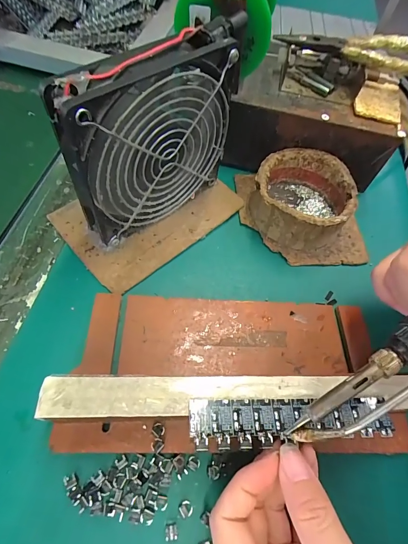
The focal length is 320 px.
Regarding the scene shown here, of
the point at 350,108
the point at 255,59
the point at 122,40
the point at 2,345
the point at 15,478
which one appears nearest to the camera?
the point at 15,478

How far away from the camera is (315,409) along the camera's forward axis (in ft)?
0.512

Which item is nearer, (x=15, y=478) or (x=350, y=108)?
(x=15, y=478)

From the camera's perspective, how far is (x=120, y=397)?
16.4 cm

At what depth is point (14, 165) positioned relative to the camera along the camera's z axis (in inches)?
12.09

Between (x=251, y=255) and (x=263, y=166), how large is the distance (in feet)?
0.245

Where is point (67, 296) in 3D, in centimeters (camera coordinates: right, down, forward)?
(-10.1, 1.8, 23.2)

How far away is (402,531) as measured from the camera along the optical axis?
184 mm

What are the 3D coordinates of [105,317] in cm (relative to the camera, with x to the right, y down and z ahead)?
(-6.9, 3.2, 22.0)

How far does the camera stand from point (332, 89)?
270mm

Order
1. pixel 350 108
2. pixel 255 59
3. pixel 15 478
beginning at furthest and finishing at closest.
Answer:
pixel 350 108 > pixel 255 59 > pixel 15 478

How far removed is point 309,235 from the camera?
0.253 meters

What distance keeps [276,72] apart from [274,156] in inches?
3.18

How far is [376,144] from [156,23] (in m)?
0.338

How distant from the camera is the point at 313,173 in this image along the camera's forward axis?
29.7cm

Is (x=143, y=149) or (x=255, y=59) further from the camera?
(x=255, y=59)

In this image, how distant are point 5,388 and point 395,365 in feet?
0.732

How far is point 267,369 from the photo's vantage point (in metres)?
0.212

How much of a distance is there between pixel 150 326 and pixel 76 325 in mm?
51

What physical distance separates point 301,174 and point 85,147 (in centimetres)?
20.7

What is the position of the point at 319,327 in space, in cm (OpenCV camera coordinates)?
(8.5, 4.1, 23.2)

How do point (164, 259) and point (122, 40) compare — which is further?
point (122, 40)

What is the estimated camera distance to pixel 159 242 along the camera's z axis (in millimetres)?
259
